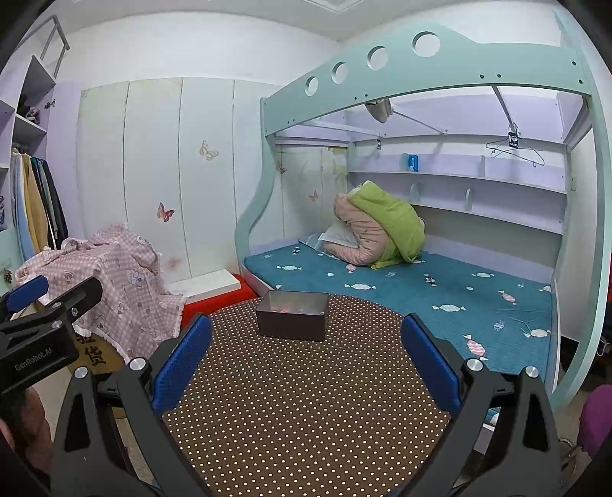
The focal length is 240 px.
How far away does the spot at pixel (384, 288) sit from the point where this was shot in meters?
approx. 1.24 m
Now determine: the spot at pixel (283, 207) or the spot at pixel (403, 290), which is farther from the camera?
the spot at pixel (283, 207)
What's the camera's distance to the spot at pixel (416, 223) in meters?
approx. 1.47 m
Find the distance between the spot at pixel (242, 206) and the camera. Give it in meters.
approx. 1.68 m
